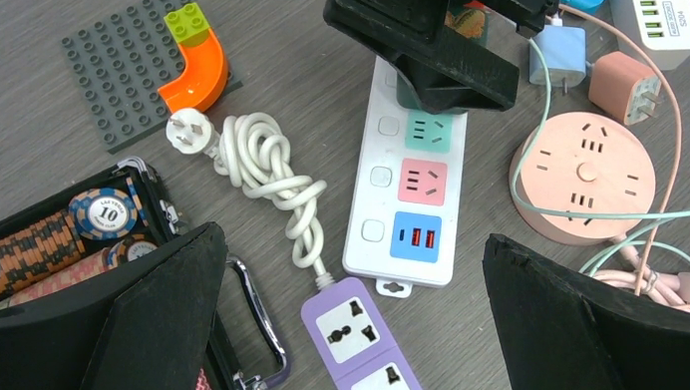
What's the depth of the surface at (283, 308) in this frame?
Maybe 33.1 cm.
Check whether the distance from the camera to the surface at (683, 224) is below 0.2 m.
no
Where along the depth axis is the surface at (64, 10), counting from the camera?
Depth: 42.4 cm.
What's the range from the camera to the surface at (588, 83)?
36.3 cm, roughly.
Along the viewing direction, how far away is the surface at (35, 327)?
It's roughly 6.4 cm from the lens.
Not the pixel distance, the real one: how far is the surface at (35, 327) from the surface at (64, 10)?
The distance is about 47.0 cm.
